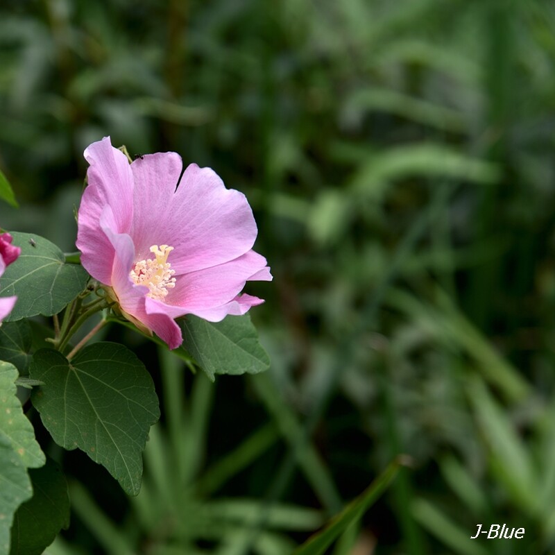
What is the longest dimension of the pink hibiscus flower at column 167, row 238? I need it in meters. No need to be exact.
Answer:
About 0.11m, I think.
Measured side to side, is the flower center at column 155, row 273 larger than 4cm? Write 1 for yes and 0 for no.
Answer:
0
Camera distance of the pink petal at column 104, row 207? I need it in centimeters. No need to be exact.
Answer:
Approximately 55cm.
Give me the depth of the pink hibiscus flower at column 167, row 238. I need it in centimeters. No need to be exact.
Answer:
Approximately 60cm.
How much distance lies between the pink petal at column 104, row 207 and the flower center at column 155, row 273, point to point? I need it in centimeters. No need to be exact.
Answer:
roughly 6cm
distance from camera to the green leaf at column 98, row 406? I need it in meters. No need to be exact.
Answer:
0.57m, roughly.
